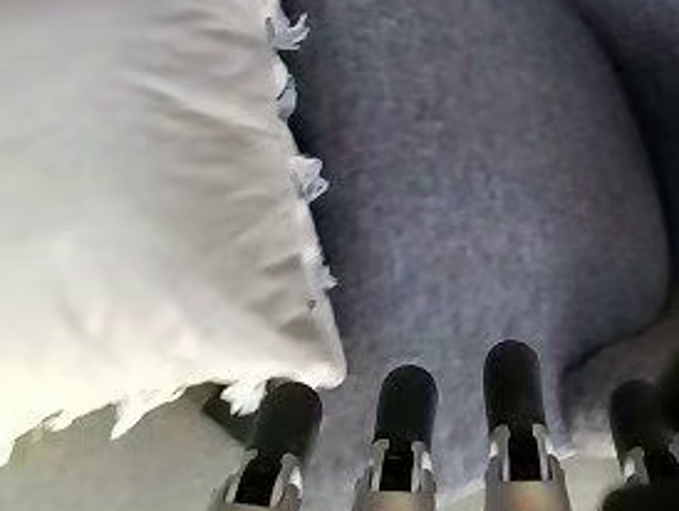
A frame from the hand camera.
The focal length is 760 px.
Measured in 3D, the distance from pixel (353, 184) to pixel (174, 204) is 132mm.
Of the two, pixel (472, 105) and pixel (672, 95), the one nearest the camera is pixel (472, 105).
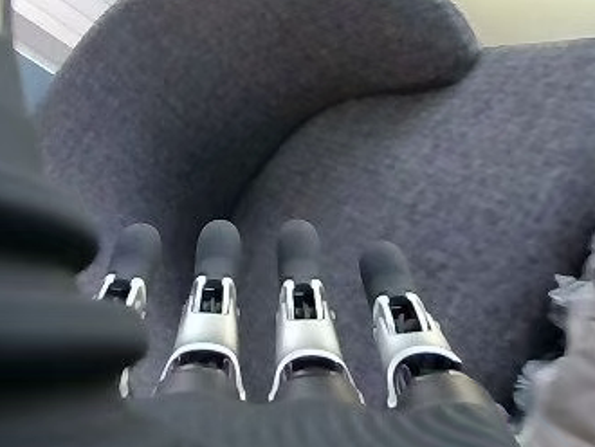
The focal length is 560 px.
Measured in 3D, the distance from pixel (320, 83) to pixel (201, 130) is 235mm.
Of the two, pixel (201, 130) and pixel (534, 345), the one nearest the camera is pixel (534, 345).
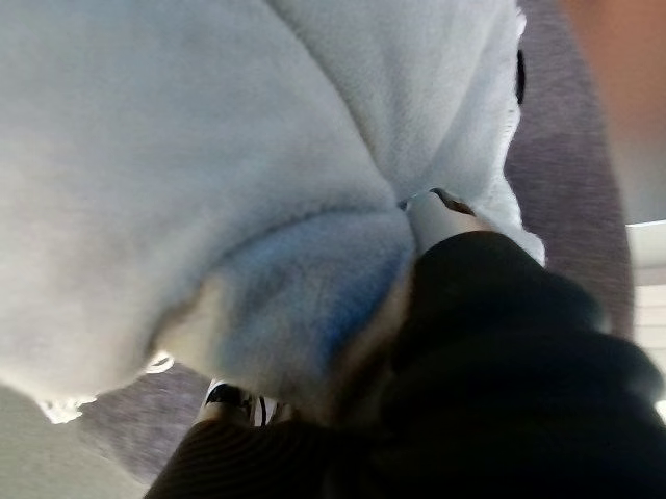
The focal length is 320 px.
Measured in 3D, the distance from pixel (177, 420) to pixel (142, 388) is 36mm.
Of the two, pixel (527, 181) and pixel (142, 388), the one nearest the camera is pixel (142, 388).
